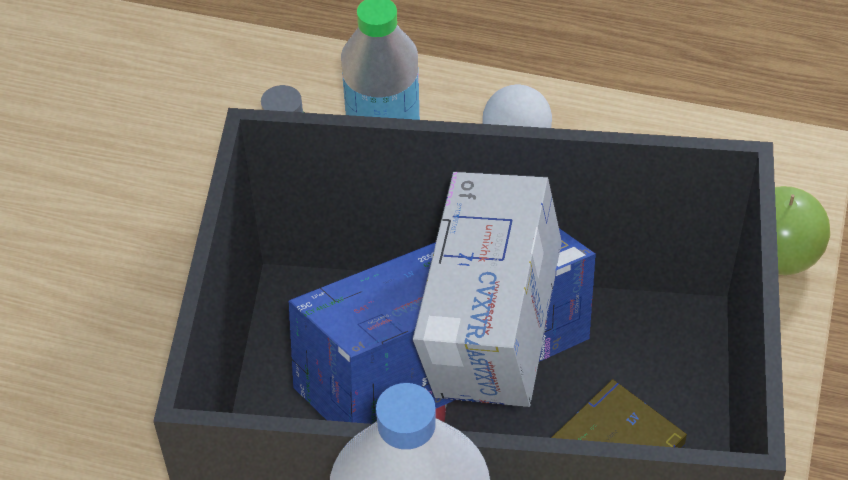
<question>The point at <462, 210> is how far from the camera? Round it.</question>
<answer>1.0 meters</answer>
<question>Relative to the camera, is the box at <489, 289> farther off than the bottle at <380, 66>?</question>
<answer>No</answer>
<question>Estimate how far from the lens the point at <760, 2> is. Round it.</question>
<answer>2.4 meters</answer>
